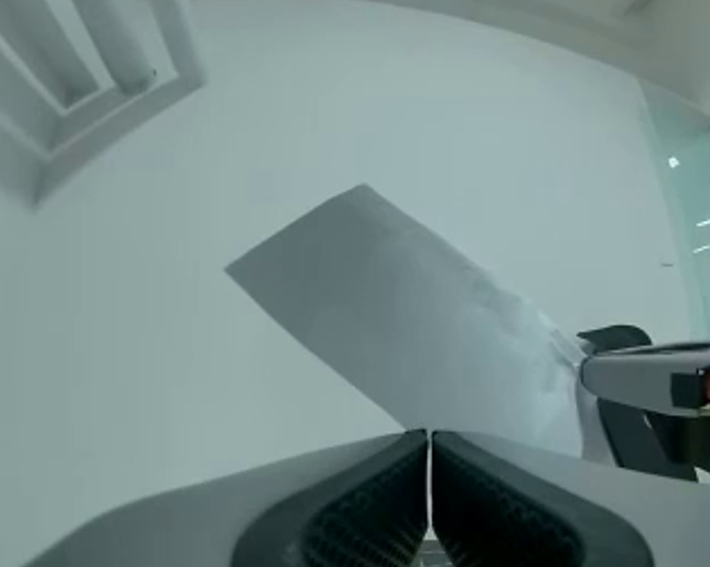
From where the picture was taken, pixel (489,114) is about 1144 mm away.
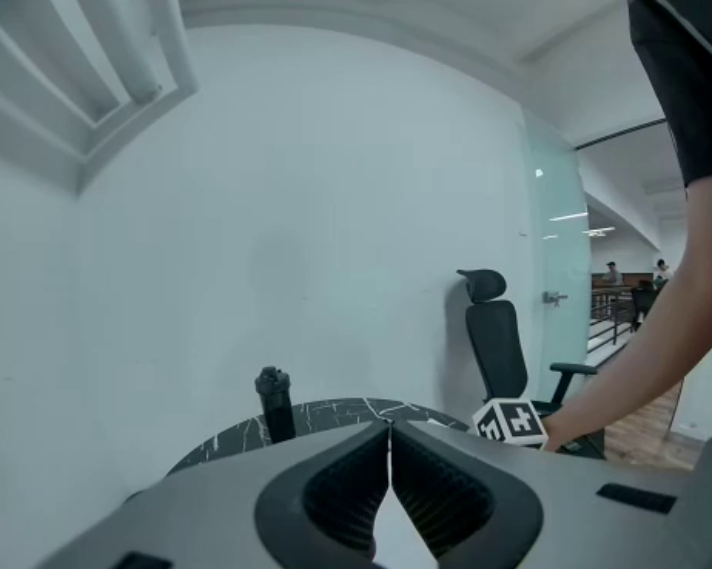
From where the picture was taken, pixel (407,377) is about 1045 mm away.
